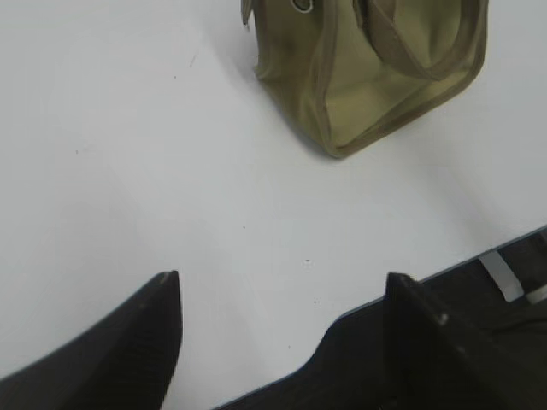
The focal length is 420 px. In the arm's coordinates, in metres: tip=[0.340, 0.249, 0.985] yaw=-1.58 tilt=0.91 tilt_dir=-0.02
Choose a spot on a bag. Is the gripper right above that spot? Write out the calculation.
Bag: pixel (352, 68)
Spot straight below the gripper: (272, 389)
Offset right in the image ~ 0.062 m
Offset up in the image ~ 0.226 m
Image right, in the arm's axes = (cos(yaw), sin(yaw)) = (cos(-1.58), sin(-1.58)) = (-0.009, -1.000)
Image up, in the arm's axes = (-sin(yaw), cos(yaw)) = (1.000, -0.009)
Move = offset right * image right + offset up * image up = 0.062 * (-0.009, -1.000) + 0.226 * (1.000, -0.009) = (0.225, -0.064) m
Goal = tip + move = (0.340, 0.249) + (0.225, -0.064) = (0.565, 0.185) m
Distance to move = sqrt(0.225**2 + (-0.064)**2) = 0.234 m
Lined up (within 0.02 m)? 0.234 >= 0.02, so no
